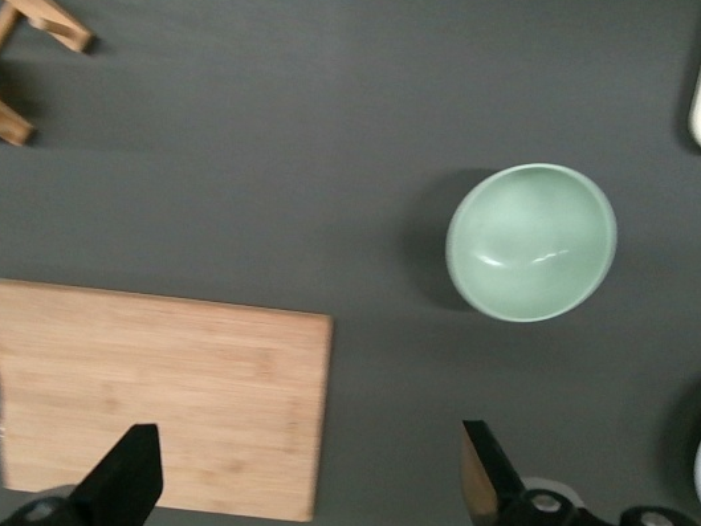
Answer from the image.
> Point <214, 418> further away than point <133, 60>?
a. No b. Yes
b.
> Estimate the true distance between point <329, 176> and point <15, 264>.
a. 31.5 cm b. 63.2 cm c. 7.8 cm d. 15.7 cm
a.
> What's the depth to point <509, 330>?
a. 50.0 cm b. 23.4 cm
a.
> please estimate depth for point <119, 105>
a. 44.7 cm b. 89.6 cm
a.
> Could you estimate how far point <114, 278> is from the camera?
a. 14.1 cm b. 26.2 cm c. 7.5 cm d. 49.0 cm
d.
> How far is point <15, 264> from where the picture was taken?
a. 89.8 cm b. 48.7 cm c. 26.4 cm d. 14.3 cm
b.
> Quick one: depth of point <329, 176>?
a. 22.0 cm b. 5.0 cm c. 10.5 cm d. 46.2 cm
d.
